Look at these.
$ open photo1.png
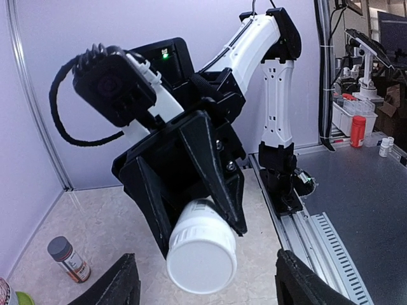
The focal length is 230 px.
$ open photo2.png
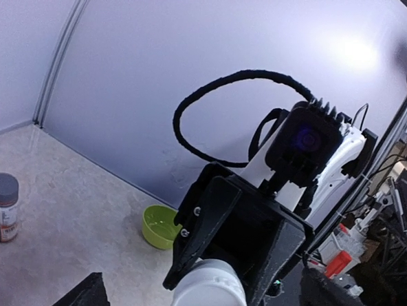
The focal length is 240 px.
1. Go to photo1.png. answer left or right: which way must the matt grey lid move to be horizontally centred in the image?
right
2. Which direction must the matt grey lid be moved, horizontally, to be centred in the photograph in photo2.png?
right
